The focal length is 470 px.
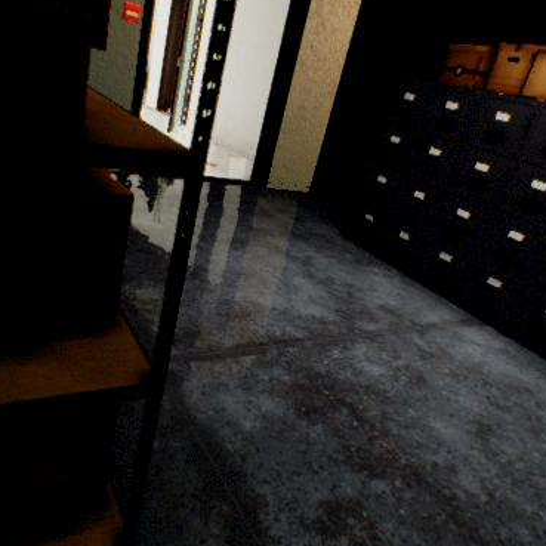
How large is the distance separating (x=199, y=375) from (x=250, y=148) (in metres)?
5.29

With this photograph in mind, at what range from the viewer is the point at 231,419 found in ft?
5.34

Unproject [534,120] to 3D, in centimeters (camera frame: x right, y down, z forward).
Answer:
(153, -89, 279)

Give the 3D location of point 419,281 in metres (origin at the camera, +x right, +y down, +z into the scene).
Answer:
(1.07, 0.07, 3.47)

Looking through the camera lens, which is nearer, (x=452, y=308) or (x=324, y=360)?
(x=324, y=360)

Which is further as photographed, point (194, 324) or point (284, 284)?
point (284, 284)

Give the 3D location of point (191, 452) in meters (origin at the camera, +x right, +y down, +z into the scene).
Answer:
(-0.25, 0.55, 1.45)

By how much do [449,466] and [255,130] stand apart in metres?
5.61

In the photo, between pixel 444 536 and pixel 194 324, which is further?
pixel 194 324

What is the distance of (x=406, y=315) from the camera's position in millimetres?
2852

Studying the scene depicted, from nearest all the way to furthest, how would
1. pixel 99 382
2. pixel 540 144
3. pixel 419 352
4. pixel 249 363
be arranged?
pixel 99 382
pixel 249 363
pixel 419 352
pixel 540 144

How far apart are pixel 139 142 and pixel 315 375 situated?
150 cm

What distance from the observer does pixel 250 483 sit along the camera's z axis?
139cm

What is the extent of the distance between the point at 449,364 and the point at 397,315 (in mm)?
491

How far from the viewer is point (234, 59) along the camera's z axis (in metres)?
7.00

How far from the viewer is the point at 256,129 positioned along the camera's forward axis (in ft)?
21.4

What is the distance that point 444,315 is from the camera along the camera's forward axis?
3.01 metres

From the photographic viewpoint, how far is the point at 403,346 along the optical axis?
246cm

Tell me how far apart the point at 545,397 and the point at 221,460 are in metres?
1.74

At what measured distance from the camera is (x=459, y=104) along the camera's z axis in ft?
10.5

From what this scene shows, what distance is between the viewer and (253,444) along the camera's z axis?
5.06ft

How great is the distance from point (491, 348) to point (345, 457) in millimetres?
1524

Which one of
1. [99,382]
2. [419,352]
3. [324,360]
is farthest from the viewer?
[419,352]
